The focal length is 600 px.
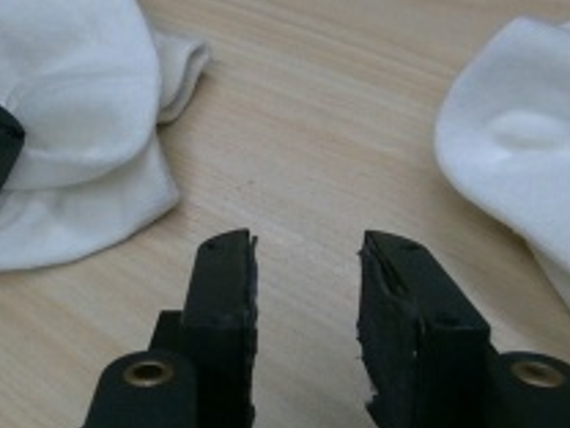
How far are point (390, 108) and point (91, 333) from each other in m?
0.103

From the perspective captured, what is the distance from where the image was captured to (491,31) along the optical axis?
7.46 inches

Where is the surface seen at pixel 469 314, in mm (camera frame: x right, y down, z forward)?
(23, 13, 75)

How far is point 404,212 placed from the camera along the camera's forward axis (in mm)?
156

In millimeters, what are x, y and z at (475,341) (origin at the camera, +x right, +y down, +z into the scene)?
(23, 15, 72)

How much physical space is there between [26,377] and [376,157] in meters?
0.107

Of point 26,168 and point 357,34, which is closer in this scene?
point 26,168

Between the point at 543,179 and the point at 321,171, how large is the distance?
5.6 cm

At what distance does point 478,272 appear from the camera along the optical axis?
0.144 m

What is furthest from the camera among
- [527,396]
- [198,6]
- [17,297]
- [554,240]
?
[198,6]

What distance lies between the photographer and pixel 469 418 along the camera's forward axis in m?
0.074

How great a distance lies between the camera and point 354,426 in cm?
12.6

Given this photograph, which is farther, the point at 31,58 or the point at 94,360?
the point at 31,58

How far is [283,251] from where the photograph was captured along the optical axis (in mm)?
152

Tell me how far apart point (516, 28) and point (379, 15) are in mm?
65

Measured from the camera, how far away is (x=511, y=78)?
0.468 feet

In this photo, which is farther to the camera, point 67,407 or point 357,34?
point 357,34

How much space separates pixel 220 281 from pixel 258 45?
13.0 centimetres

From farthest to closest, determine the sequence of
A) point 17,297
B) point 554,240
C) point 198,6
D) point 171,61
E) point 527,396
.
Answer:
point 198,6 → point 171,61 → point 17,297 → point 554,240 → point 527,396

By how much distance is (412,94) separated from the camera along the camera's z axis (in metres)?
0.178

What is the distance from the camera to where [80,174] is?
6.25 inches

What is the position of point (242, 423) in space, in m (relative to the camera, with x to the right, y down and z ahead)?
(-0.005, 0.027, 0.075)
